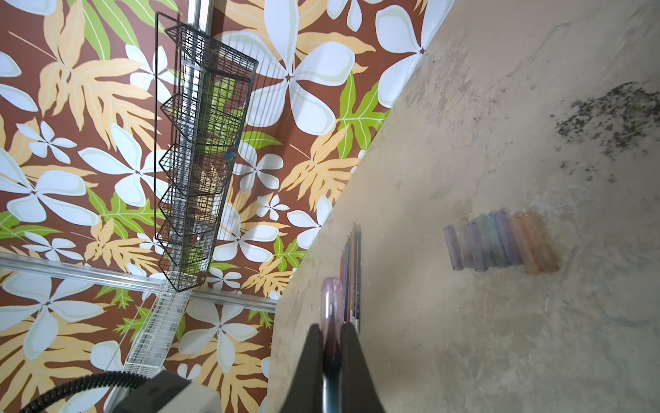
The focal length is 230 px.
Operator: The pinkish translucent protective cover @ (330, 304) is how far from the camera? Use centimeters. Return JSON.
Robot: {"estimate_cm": 9.4}
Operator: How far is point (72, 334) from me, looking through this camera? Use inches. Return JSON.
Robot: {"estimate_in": 27.2}
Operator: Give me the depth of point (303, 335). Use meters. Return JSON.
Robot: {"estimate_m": 0.600}
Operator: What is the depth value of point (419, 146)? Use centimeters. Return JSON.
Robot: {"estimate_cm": 36.9}
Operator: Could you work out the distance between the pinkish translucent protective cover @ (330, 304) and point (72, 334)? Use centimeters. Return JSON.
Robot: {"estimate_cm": 102.4}
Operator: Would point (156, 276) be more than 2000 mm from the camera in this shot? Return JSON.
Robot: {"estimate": false}
